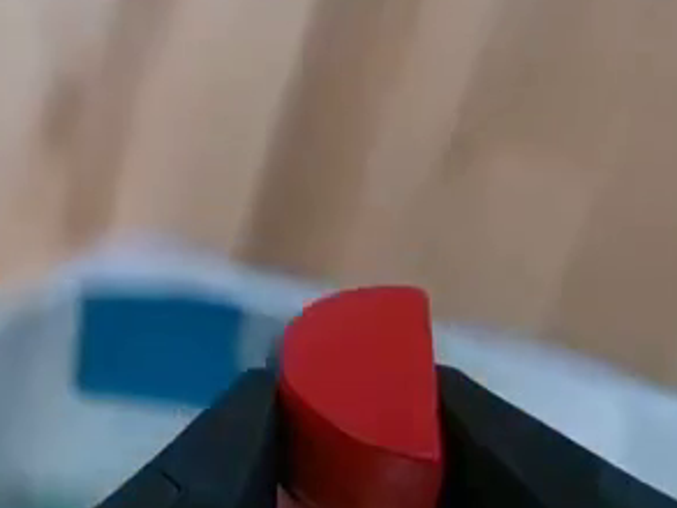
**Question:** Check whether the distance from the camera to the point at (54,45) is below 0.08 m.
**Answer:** no

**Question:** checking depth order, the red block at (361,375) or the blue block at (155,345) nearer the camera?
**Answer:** red block

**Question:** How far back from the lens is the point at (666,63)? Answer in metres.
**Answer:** 0.219

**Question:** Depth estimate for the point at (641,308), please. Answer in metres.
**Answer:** 0.235

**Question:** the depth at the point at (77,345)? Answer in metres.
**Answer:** 0.197

